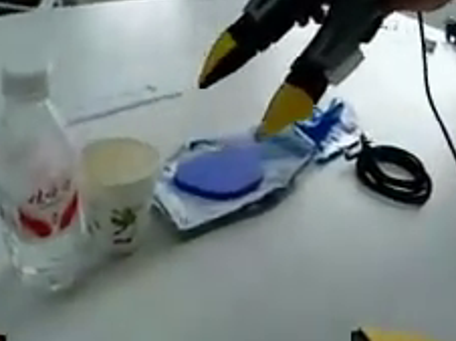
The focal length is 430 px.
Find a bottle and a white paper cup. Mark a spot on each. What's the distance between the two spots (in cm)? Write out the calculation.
Bottle: at (35, 158), depth ≈ 25.6 cm
White paper cup: at (120, 164), depth ≈ 34.1 cm
Gap in the image plane ≈ 4.3 cm
Depth gap = 34.1 − 25.6 = 8.5 cm
Distance = √(gap in the image plane² + depth gap²) = √(4.3² + 8.5²) = 9.5 cm
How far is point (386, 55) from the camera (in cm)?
105.2
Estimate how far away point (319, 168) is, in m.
0.517
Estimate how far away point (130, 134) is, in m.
0.543
